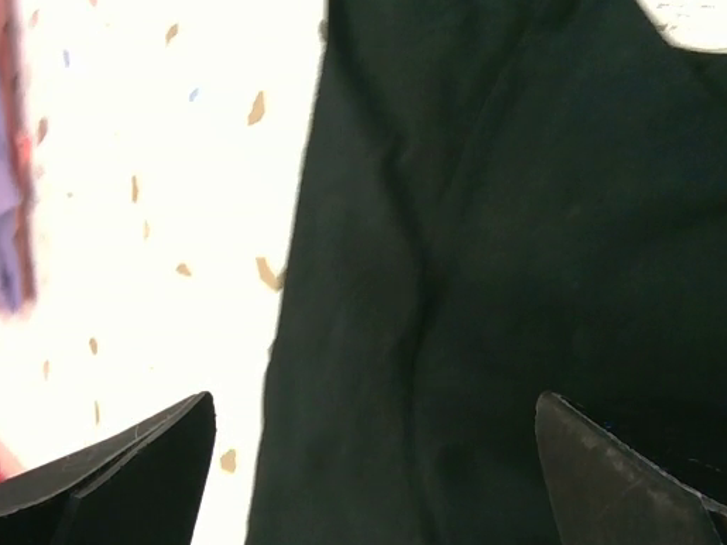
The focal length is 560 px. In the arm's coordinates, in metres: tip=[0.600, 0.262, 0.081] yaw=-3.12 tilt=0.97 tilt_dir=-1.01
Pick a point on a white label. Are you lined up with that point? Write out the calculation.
White label: at (699, 17)
Going straight down, the gripper lands at: (461, 378)
Error right in the picture ≈ 0.067 m
Error up in the picture ≈ 0.100 m
Picture right, in the arm's axes = (cos(yaw), sin(yaw)) = (cos(-3.12), sin(-3.12)) = (-1.000, -0.022)
Picture up, in the arm's axes = (-sin(yaw), cos(yaw)) = (0.022, -1.000)
Move = error right × picture right + error up × picture up = 0.067 × (-1.000, -0.022) + 0.100 × (0.022, -1.000) = (-0.065, -0.101) m
Target = tip + move = (0.600, 0.262) + (-0.065, -0.101) = (0.535, 0.161) m
Length of the move = √((-0.065)² + (-0.101)²) = 0.120 m
Lined up (within 0.02 m)? 0.120 ≥ 0.02, so no
